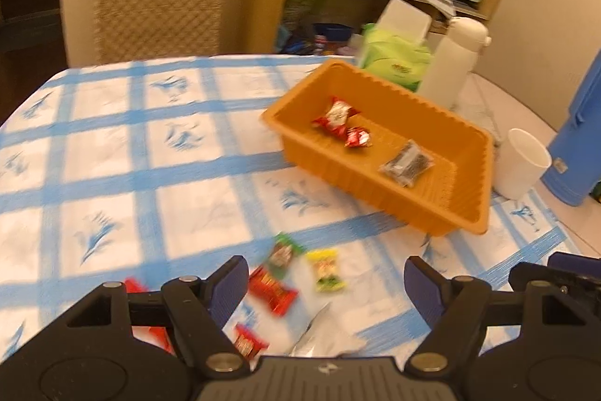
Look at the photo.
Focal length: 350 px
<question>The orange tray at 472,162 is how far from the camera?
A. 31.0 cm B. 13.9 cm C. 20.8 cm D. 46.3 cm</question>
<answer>D.</answer>
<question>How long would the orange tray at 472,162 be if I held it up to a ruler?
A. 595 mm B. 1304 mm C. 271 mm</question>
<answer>C.</answer>
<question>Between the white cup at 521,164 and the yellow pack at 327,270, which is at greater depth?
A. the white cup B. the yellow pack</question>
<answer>A.</answer>
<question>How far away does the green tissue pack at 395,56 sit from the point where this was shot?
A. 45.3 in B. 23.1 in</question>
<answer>B.</answer>
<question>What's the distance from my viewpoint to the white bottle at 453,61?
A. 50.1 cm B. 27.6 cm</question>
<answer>A.</answer>
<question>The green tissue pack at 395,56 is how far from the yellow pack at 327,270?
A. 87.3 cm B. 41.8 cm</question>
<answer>B.</answer>
